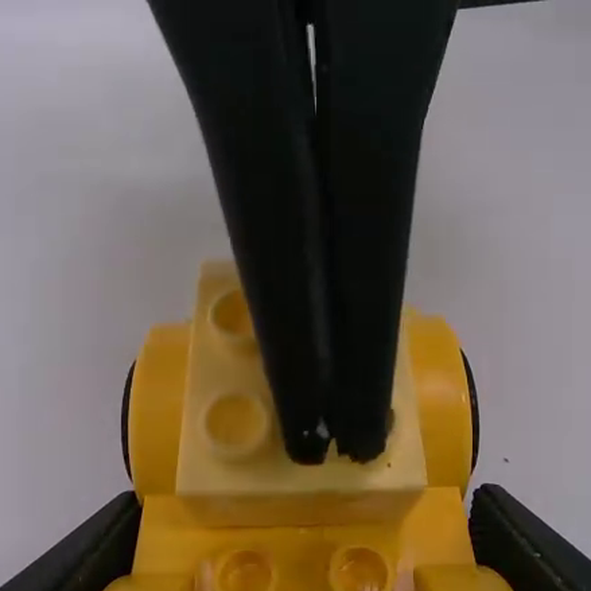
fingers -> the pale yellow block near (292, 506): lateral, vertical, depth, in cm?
left by 0cm, then up by 2cm, then back by 2cm
